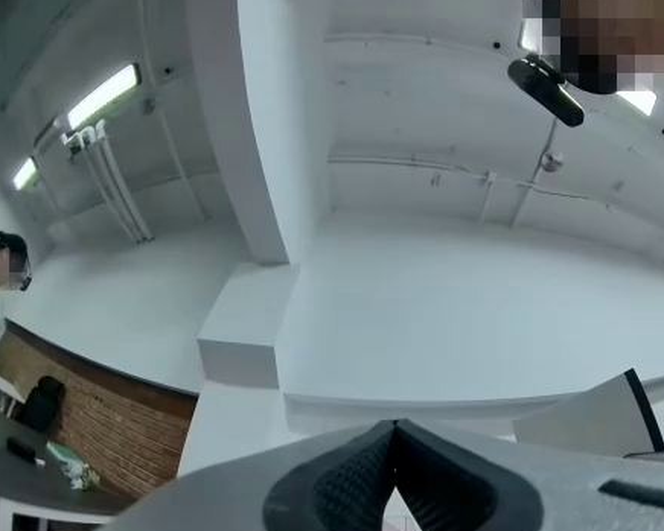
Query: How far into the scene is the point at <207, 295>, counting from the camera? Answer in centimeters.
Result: about 162.0 centimeters
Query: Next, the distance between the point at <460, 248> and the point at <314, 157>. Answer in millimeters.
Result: about 1292 millimeters
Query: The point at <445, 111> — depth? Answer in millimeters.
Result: about 1651 millimeters
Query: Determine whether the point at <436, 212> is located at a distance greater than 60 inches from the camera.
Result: yes
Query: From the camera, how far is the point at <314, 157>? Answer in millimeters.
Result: about 1661 millimeters
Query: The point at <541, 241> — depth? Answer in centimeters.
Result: about 161.2 centimeters
